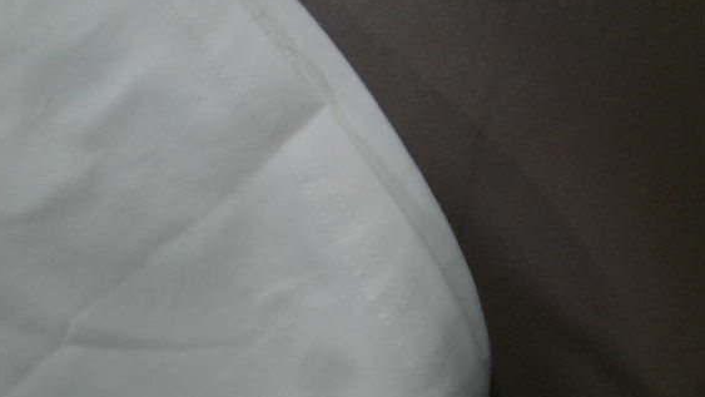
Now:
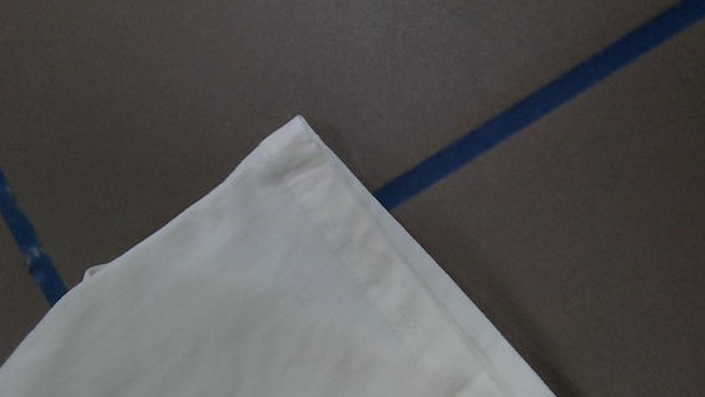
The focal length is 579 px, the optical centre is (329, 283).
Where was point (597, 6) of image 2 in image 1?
out of view
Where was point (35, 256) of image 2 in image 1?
out of view
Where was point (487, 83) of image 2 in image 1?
out of view
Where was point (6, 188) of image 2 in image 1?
out of view
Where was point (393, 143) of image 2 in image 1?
out of view
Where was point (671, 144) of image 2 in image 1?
out of view
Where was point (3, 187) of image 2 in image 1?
out of view
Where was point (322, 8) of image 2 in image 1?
out of view
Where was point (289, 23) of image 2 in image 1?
out of view
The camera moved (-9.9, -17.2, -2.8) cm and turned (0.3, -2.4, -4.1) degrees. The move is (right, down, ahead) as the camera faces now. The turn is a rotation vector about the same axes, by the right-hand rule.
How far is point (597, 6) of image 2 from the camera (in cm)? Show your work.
Same point in image 1: out of view, so can't triangulate
Estimated depth ≈ 22.4 cm
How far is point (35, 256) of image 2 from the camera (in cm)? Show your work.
Same point in image 1: out of view, so can't triangulate
Estimated depth ≈ 25.2 cm
